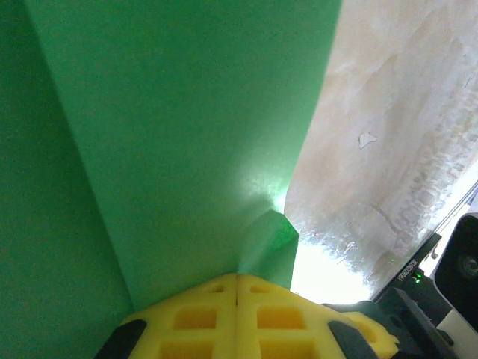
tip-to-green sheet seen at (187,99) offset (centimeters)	left 1, up 6 and back 2
